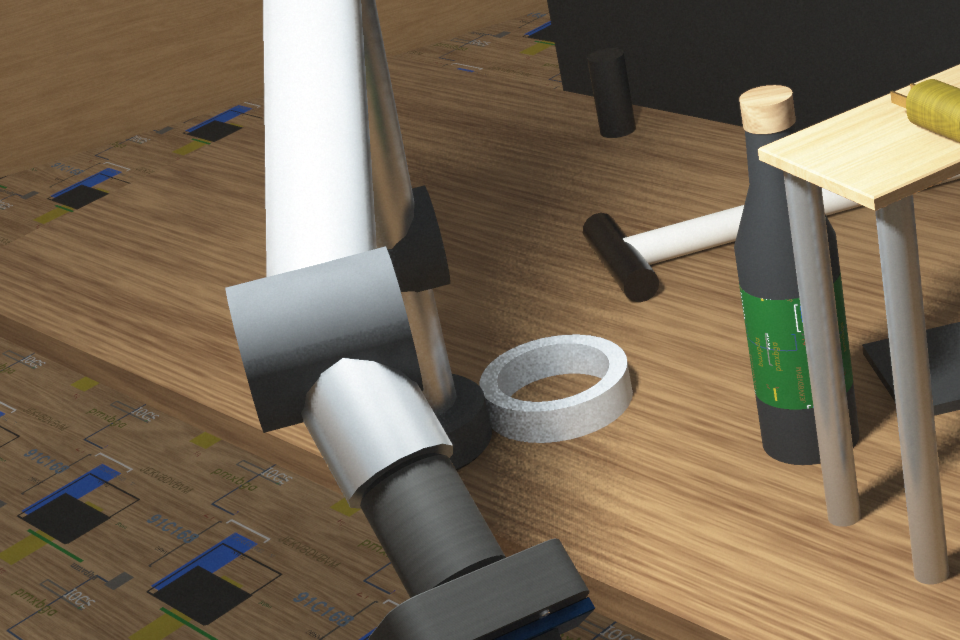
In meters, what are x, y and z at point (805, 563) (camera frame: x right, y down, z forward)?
(0.184, 0.137, 1.102)

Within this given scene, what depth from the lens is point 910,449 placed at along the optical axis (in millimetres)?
1026

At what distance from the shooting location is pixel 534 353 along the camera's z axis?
4.383ft

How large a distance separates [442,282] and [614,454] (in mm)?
156

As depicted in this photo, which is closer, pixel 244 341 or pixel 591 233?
pixel 244 341

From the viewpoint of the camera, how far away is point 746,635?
105.5 centimetres

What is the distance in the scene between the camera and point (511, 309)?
144.6 cm

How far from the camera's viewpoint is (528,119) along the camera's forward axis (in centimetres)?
177.0

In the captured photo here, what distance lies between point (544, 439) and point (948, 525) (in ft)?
0.914

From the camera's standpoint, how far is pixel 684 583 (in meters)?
1.107

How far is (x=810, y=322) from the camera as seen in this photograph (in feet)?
3.501

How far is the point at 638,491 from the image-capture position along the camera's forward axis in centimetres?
119.9

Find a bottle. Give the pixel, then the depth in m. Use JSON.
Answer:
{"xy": [780, 292], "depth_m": 1.136}

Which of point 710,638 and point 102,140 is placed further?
point 102,140

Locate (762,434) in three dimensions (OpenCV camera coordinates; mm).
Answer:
(174, 71, 1206)

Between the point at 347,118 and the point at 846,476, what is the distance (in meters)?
0.386

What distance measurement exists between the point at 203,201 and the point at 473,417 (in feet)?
1.879

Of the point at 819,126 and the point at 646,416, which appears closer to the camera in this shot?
the point at 819,126
